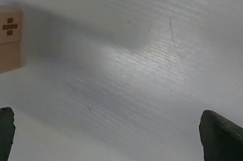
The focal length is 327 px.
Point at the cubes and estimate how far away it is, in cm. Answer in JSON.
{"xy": [4, 39], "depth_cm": 30.1}
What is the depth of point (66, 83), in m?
0.306
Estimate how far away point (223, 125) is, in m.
0.119
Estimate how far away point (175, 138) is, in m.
0.263
